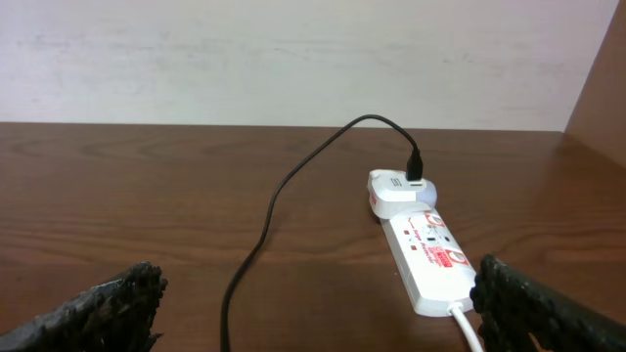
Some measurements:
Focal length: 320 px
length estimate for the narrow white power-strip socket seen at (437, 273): 0.148 m
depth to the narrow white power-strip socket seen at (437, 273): 0.279 m
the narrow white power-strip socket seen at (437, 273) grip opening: 0.063 m
